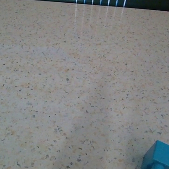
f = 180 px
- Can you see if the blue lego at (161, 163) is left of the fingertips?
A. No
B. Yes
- A
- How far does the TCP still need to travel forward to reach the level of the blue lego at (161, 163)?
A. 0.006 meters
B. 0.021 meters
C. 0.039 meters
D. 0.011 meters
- C
